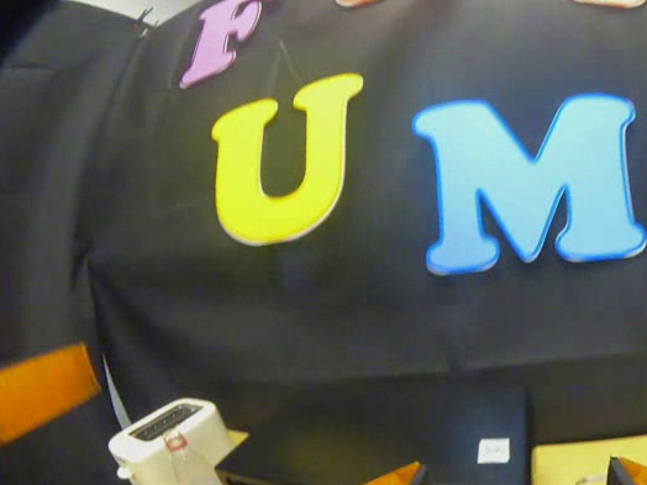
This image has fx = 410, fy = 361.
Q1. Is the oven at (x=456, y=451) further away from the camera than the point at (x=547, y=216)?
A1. no

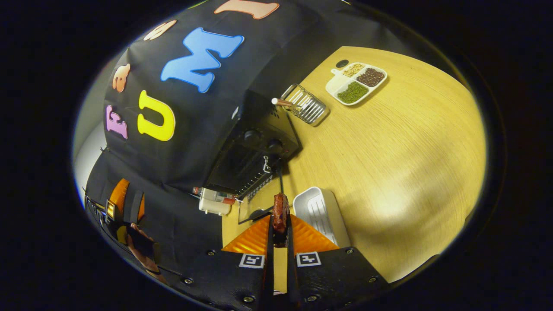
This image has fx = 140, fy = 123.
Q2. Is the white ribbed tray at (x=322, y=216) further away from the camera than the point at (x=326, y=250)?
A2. yes

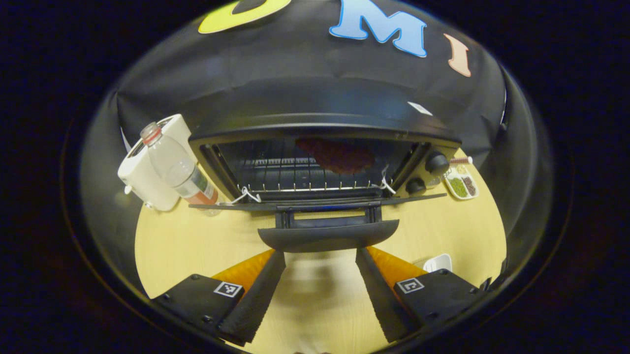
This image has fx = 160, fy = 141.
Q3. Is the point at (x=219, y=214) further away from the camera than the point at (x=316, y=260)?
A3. yes

